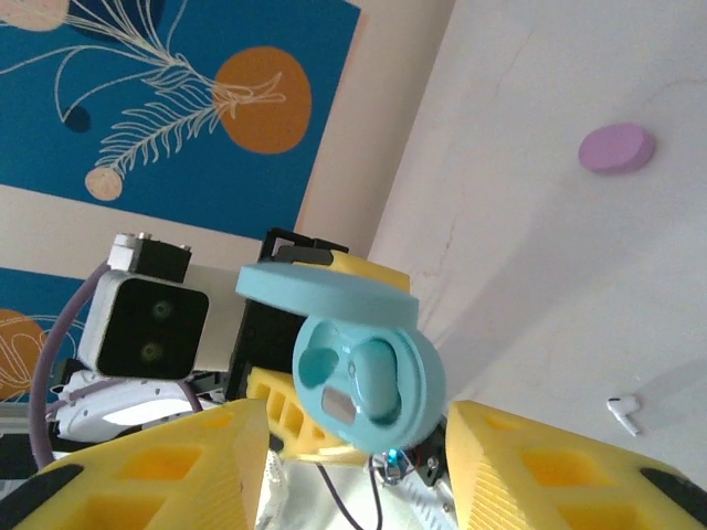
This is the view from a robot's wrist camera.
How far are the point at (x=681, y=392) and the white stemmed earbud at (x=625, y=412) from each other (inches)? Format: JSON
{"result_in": 1.7}

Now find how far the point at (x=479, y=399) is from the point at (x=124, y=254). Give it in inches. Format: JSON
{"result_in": 16.6}

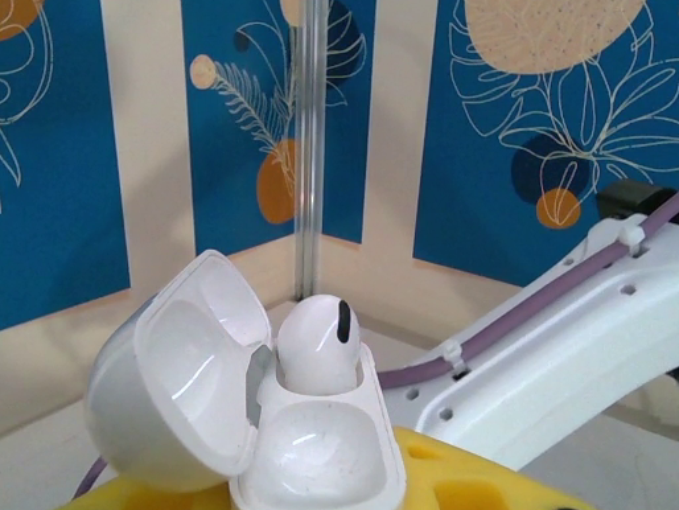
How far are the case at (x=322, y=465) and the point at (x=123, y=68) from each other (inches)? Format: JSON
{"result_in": 28.8}

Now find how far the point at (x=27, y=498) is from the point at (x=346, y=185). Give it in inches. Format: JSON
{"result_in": 27.4}

